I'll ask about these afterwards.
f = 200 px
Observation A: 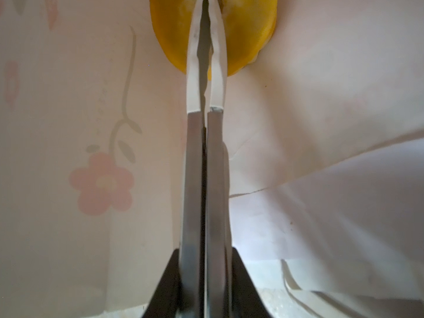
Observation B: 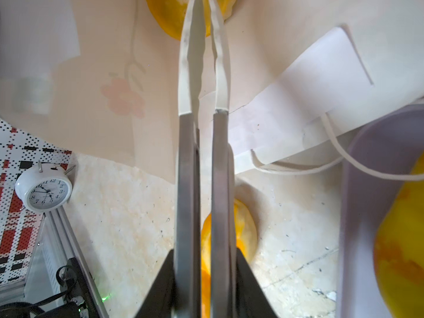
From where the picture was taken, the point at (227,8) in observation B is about 175 millimeters away.
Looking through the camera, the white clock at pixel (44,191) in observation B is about 373 millimeters away.
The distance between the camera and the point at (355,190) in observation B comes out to 135 millimeters.
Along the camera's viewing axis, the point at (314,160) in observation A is 124 millimeters out.
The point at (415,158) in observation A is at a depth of 99 millimeters.
